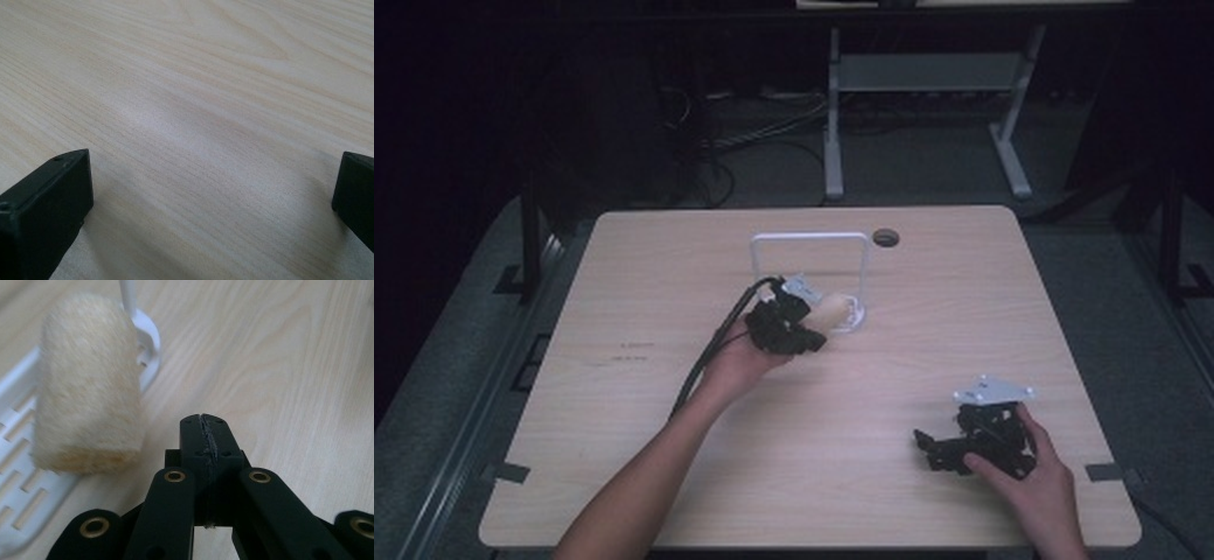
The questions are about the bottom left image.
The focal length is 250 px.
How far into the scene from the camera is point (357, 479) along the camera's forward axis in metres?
0.157

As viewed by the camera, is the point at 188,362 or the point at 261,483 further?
the point at 188,362

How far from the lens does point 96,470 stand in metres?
0.127

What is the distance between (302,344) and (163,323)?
0.344ft

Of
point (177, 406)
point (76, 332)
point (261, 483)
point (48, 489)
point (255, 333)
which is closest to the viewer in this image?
point (261, 483)

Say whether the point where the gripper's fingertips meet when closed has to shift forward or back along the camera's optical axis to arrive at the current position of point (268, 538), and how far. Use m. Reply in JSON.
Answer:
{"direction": "back", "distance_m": 0.059}

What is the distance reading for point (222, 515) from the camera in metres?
0.079

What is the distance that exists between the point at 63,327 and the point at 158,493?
0.090 m

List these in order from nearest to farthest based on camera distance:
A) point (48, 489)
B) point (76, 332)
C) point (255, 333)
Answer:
1. point (76, 332)
2. point (48, 489)
3. point (255, 333)

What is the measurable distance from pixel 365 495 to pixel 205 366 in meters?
0.126

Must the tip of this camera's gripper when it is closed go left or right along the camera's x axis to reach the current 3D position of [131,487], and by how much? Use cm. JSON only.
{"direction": "left", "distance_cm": 3.7}

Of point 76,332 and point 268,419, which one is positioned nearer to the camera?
point 76,332

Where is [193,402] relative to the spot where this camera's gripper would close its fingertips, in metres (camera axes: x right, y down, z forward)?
(-0.002, -0.018, 0.049)

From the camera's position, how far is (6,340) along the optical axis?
16.6 cm

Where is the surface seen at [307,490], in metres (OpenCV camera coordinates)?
(0.071, 0.042, 0.151)

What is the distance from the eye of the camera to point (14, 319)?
0.173 metres

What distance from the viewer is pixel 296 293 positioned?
212 millimetres

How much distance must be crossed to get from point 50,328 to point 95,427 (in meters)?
0.053

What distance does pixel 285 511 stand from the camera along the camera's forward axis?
0.058 metres

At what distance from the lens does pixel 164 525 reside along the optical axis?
2.11 inches

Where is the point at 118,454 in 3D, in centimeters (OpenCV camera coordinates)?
(-3.0, 1.5, 10.9)

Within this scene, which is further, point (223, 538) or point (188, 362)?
point (188, 362)

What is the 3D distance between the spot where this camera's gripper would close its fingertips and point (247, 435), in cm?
5.5

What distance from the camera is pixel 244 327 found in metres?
0.192

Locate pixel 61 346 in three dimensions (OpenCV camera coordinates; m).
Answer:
(-0.055, -0.032, 0.109)

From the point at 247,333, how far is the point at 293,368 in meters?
0.042

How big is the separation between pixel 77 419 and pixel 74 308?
0.175ft
